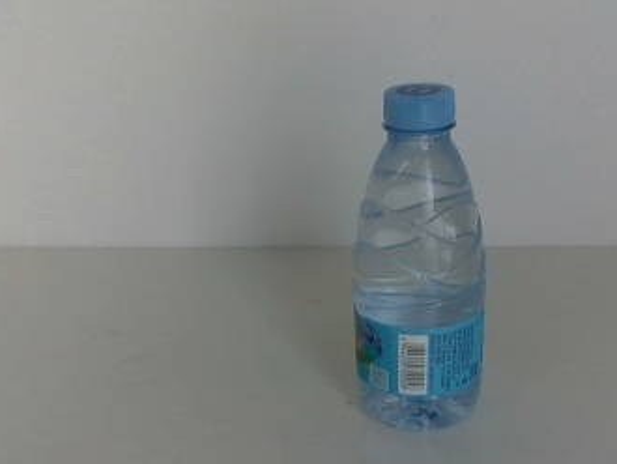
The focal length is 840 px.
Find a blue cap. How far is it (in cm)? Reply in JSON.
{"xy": [419, 103], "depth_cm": 34.9}
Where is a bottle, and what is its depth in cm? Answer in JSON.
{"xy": [419, 249], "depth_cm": 36.8}
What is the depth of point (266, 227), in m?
0.631
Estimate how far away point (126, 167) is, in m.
0.613
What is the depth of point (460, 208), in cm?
36.8
